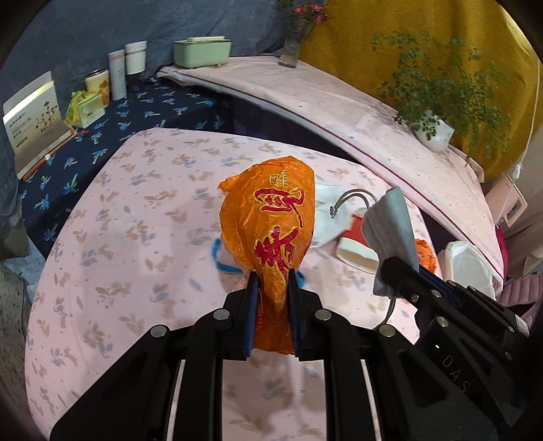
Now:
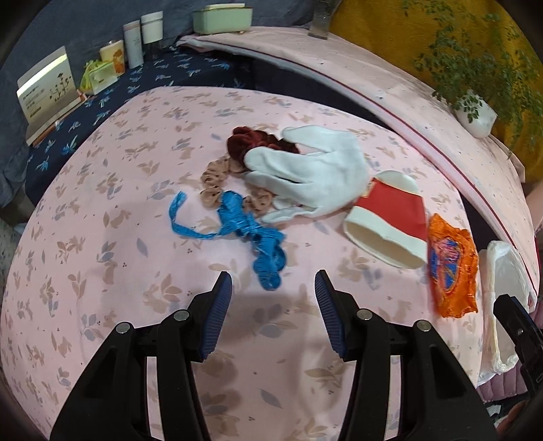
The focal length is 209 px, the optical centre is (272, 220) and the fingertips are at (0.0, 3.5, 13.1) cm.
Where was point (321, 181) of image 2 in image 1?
[320, 224]
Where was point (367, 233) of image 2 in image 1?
[353, 255]
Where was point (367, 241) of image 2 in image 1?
[353, 260]
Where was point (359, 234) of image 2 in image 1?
[348, 256]
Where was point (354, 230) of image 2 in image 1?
[344, 253]
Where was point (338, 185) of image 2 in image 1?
[330, 225]
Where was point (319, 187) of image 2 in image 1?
[318, 228]
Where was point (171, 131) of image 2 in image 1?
[186, 179]
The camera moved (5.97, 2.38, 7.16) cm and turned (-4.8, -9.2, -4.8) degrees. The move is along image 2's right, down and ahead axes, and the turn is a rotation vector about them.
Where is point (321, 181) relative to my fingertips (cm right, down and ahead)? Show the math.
Match in image 1: (320, 224)
Lens distortion: small
Corrected for the turn = (320, 224) rotated by (4.8, 9.2, 4.8) degrees = (357, 212)
Disparity in x = 357 − 321 = 36 px
Pixels from centre = 357 − 272 = 85 px
Depth = (focal length × move right − pixels from centre × move ahead) ÷ disparity = (209 × 5.97 − 85 × 7.16) ÷ 36 = (1247.73 − 608.6) ÷ 36 = 639.13 ÷ 36 = 17.8 cm
Right of the camera = (x − centre x) × depth ÷ focal length = (321 − 272) × 17.8 ÷ 209 = 4.2 cm
Down from the camera = (y − centre y) × depth ÷ focal length = (181 − 220) × 17.8 ÷ 209 = -3.3 cm
From the fingertips = (right, down, depth) − fingertips = (4.2, -3.3, 17.8) − (0.0, 3.5, 13.1) = (4.2, -6.8, 4.7) cm
Would closing now pinch that exact spot? no
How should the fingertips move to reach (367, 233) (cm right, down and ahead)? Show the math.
Match in image 1: (353, 255)
Lens distortion: small
Corrected for the turn = (353, 255) rotated by (4.8, 9.2, 4.8) degrees = (390, 248)
Disparity in x = 390 − 367 = 23 px
Pixels from centre = 390 − 272 = 118 px
Depth = (focal length × move right − pixels from centre × move ahead) ÷ disparity = (209 × 5.97 − 118 × 7.16) ÷ 23 = (1247.73 − 844.88) ÷ 23 = 402.85 ÷ 23 = 17.5 cm
Right of the camera ≈ 8.7 cm
Down from the camera ≈ 1.2 cm
From the fingertips = (right, down, depth) − fingertips = (8.7, 1.2, 17.5) − (0.0, 3.5, 13.1) = (8.7, -2.3, 4.4) cm
Would closing now pinch that exact spot? no
